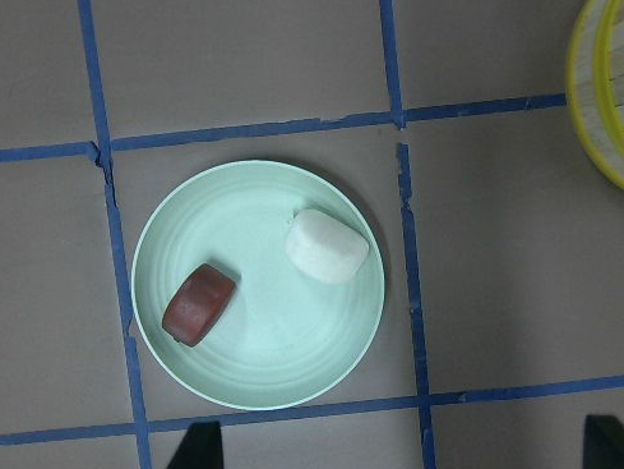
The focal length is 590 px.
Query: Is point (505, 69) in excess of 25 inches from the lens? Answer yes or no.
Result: no
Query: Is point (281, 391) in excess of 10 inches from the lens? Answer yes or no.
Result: yes
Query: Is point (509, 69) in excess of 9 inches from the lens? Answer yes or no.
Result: yes
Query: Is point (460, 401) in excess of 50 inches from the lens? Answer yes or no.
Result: no
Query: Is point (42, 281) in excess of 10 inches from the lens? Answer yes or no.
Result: yes
